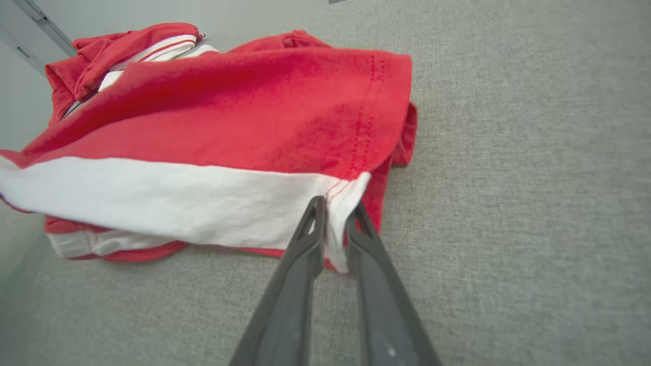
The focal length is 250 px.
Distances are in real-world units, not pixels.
The segment joining pixel (89, 273) and pixel (450, 143) has a length of 234 millimeters.
The segment joining pixel (588, 100) and pixel (122, 117) has a length of 240 millimeters.
The segment joining pixel (502, 139) and pixel (465, 136) has a length of 16 millimeters.
From the viewpoint of this photo, pixel (502, 139) is 118 millimeters away.
The z-distance from the camera to pixel (576, 237) is 89 millimeters.
Relative to the camera, pixel (588, 100) sits at a depth of 116 millimeters.
Relative to the camera, pixel (465, 136) sits at a depth of 124 millimeters.
